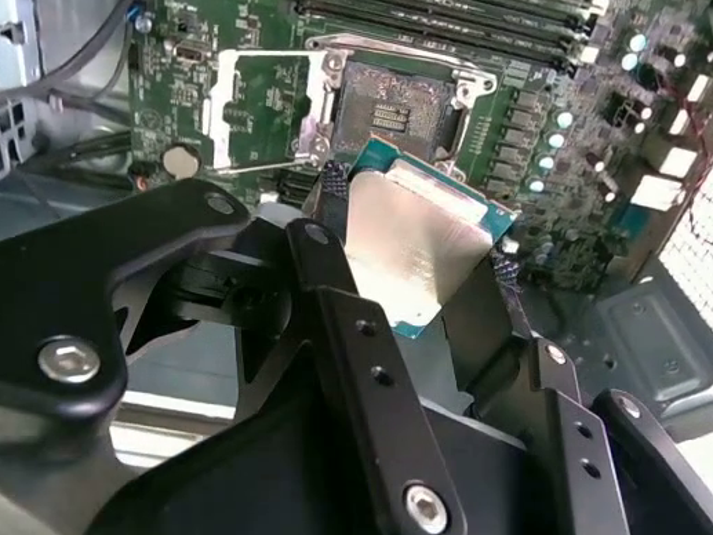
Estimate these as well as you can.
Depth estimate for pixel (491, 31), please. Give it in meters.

0.277 m, roughly.

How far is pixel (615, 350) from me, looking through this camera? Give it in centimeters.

Depth: 28.6 cm.

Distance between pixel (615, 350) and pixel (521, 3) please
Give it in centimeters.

18.4 cm or so.

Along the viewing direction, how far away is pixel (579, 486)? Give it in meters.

Approximately 0.078 m.

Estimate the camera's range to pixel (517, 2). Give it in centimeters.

Pixel (517, 2) sits about 26.8 cm away.

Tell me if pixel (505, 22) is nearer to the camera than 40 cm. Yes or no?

Yes

